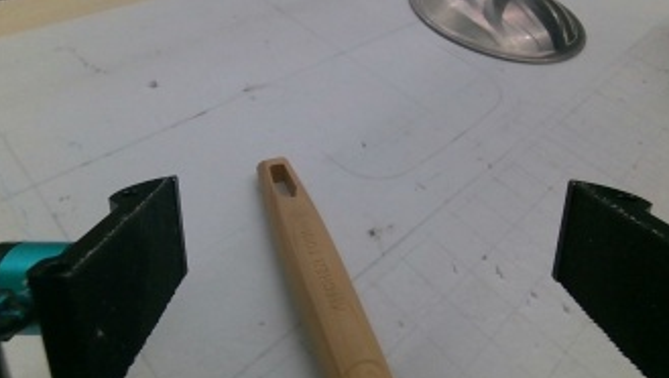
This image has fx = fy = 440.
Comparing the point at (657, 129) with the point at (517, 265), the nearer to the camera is the point at (517, 265).
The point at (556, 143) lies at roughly 10.5 inches from the camera.
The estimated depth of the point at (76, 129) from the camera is 8.7 inches.
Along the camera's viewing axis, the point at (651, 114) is 12.0 inches out.
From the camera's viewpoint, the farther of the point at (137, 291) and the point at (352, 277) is the point at (352, 277).
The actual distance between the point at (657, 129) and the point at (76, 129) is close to 13.9 inches.
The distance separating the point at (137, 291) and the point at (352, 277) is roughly 4.8 inches.
